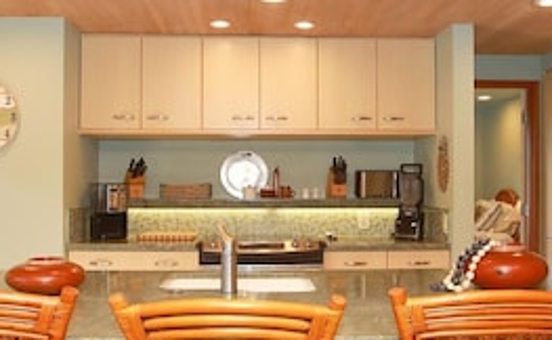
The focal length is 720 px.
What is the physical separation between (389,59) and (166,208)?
70.7 inches

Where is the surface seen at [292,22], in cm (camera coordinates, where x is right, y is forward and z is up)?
(10, 431, 87)

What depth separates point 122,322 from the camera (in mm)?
1360

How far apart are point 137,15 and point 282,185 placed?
159 cm

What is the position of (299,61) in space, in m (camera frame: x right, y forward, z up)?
(0.15, 4.72, 0.69)

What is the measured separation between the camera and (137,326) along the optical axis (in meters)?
1.35

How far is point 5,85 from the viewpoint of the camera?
423cm

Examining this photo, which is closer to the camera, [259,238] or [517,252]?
[517,252]

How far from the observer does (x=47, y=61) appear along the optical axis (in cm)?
425

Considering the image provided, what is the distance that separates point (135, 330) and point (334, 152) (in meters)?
3.91

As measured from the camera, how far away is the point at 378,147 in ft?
17.1

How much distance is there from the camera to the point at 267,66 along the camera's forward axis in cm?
471

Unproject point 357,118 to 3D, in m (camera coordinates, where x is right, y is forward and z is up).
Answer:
(0.53, 4.72, 0.33)

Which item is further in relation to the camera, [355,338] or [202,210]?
[202,210]

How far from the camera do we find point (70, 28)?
437 centimetres

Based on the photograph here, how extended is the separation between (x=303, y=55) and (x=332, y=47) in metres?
0.20

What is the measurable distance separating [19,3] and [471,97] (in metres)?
2.62

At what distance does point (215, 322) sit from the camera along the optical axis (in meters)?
1.33

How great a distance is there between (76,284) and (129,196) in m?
2.87

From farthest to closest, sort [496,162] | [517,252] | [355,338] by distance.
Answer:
[496,162] > [517,252] > [355,338]

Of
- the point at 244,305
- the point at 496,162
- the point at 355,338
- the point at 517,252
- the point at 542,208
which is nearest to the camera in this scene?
the point at 244,305

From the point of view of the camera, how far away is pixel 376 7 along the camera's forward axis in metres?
3.95
